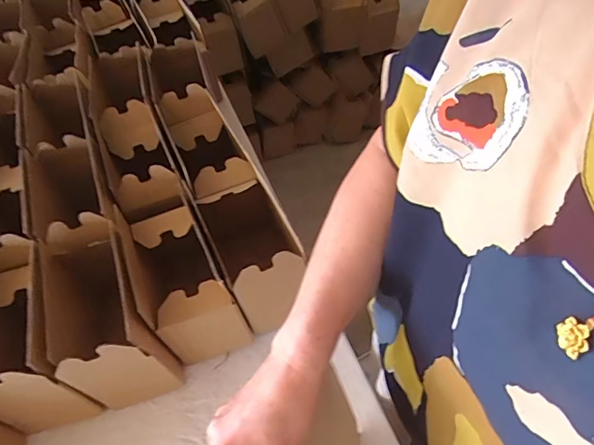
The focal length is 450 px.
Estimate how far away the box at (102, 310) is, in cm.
64.8
